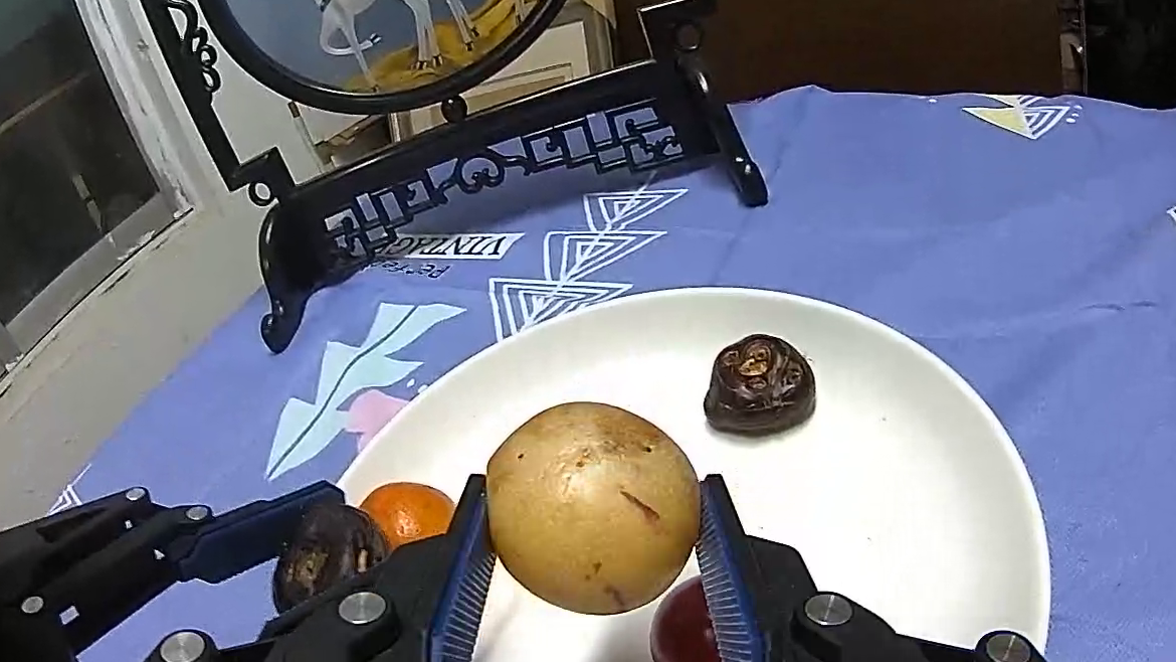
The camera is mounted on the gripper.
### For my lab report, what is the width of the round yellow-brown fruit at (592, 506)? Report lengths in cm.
3.9 cm

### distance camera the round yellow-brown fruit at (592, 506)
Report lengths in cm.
10.4 cm

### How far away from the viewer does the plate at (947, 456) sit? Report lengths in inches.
7.2 in

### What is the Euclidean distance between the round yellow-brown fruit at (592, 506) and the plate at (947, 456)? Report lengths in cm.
14.3 cm

